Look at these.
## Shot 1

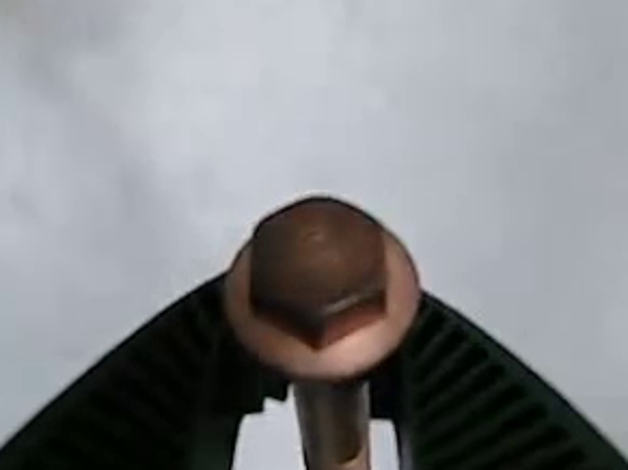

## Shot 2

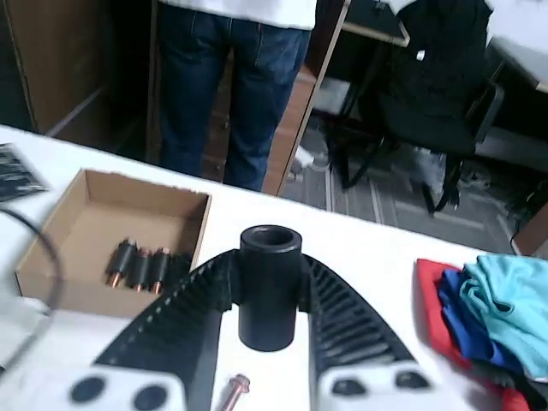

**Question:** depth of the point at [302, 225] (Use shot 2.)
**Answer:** The image puts the point at [302, 225] at a depth of 54.5 cm.

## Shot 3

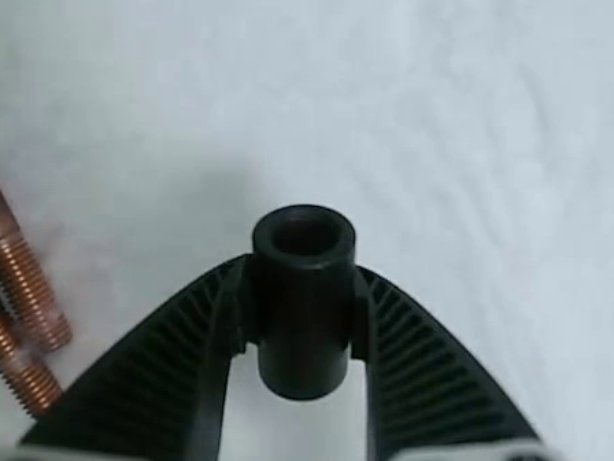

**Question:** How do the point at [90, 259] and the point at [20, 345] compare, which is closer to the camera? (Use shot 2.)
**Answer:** Looking at the point at [90, 259] and the point at [20, 345], what sits nearer the lens is the point at [20, 345].

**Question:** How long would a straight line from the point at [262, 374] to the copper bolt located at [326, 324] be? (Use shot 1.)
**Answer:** In the real scene, the point at [262, 374] and the copper bolt located at [326, 324] are separated by 1.4 cm, point to point.

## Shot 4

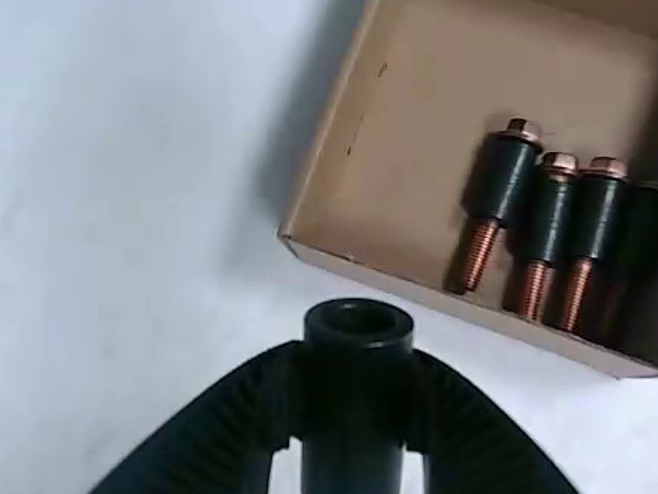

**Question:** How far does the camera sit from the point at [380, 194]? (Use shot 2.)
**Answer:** The depth at the point at [380, 194] is 188.8 cm.

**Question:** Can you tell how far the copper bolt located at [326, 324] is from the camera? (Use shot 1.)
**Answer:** Relative to the camera, the copper bolt located at [326, 324] sits at a depth of 10.8 cm.

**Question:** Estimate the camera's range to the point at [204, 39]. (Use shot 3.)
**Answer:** The distance between the lens and the point at [204, 39] is 14.6 cm.

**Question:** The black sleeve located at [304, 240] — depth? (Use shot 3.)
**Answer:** The distance between the lens and the black sleeve located at [304, 240] is 13.1 cm.

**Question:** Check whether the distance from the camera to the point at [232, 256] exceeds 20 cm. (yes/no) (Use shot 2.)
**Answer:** No.

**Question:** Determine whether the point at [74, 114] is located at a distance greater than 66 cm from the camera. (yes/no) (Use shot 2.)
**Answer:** Yes.

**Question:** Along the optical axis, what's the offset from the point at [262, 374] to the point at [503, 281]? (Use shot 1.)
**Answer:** The additional distance from the camera to the point at [503, 281], beyond the point at [262, 374], is 9.4 cm.

